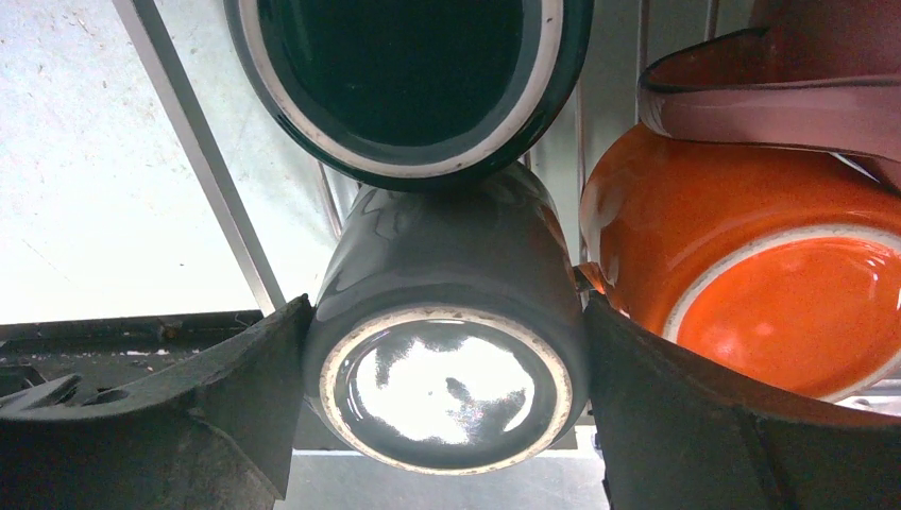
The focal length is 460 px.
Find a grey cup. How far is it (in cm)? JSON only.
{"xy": [446, 393], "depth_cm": 11.8}
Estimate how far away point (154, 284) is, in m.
0.323
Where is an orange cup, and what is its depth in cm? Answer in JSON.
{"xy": [744, 243], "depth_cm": 11.4}
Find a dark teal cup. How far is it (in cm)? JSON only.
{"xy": [405, 74], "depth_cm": 10.2}
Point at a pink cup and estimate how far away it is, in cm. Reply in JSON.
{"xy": [786, 96], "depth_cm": 10.5}
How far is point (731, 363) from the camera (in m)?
0.135
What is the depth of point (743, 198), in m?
0.119
